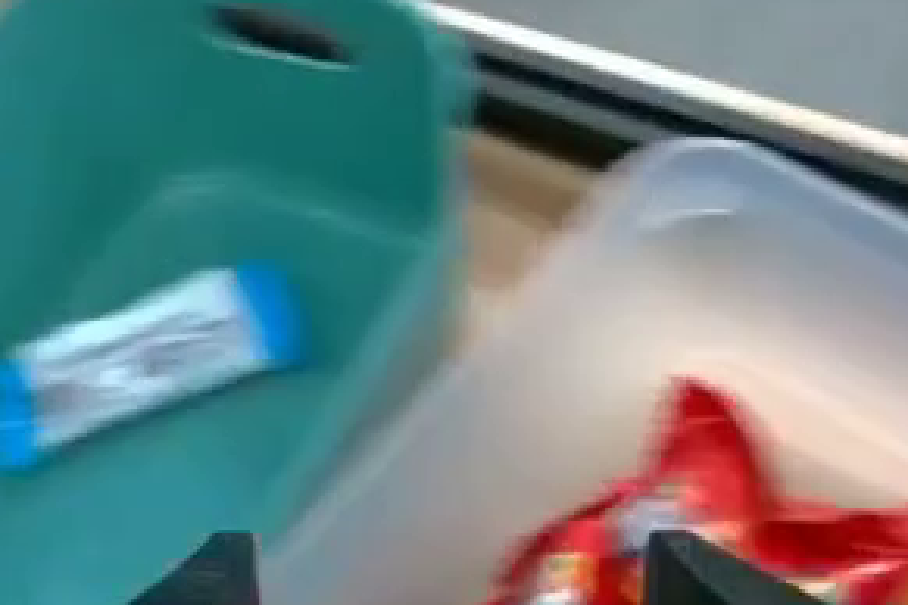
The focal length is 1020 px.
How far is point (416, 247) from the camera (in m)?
0.285
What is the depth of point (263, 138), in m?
0.297
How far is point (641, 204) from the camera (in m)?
0.207
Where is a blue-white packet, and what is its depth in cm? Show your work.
Location: (148, 357)
Endpoints: (117, 314), (155, 410)
Size in the image = √((155 - 117)² + (410 - 314)²) = 103 px
Actual size ≈ 2.9 cm
Depth = focal length × actual size / size in the image = 1020 × 2.9 / 103 = 28.7 cm
